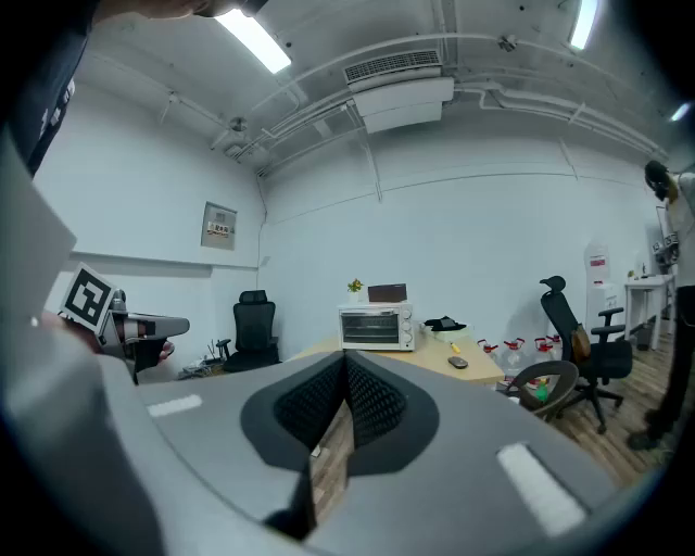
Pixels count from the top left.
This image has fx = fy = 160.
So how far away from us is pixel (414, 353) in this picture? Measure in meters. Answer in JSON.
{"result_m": 0.78}

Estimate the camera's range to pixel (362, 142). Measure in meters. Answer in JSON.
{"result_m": 1.71}

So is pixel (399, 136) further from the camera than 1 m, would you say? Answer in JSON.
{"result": true}

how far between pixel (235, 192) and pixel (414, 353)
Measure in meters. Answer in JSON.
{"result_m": 2.65}

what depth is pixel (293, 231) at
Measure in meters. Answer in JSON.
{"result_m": 2.09}

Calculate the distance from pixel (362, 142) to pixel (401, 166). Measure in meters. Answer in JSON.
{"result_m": 0.59}

